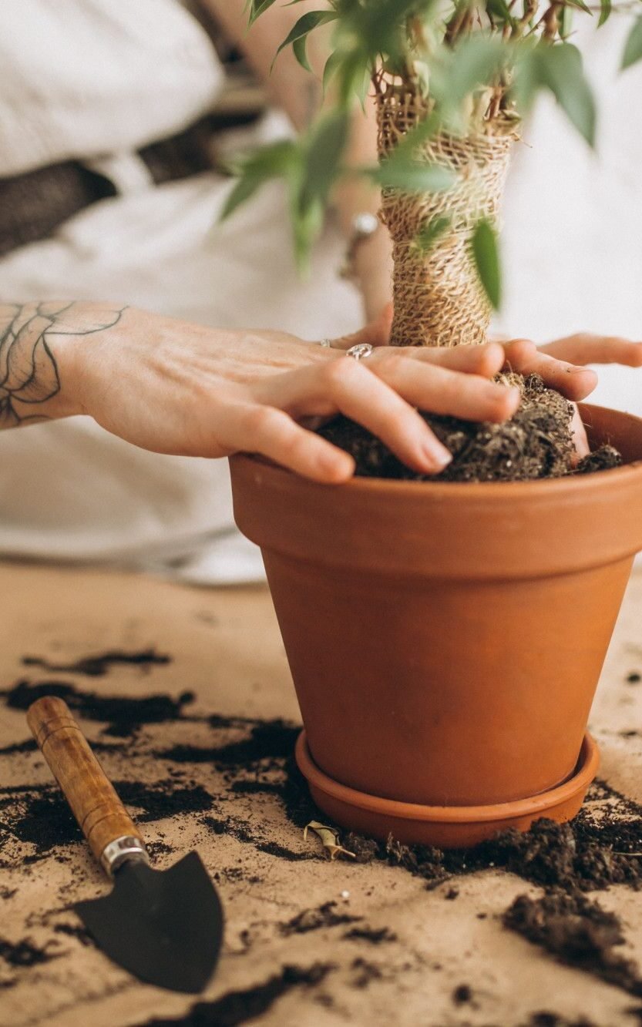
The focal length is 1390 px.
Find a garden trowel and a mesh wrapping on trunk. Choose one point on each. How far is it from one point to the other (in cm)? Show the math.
Garden trowel: at (139, 894), depth: about 63.9 cm
Mesh wrapping on trunk: at (449, 259), depth: about 69.3 cm
Gap in the image plane: about 33.6 cm
Depth gap = 69.3 - 63.9 = 5.4 cm
Total distance = sqrt(gap in the image plane^2 + depth gap^2) = sqrt(33.6^2 + 5.4^2) = 34.0 cm
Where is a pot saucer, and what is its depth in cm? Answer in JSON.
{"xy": [445, 817], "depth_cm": 67.1}
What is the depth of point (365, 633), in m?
0.654
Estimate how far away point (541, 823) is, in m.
0.681
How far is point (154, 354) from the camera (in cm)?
74.5
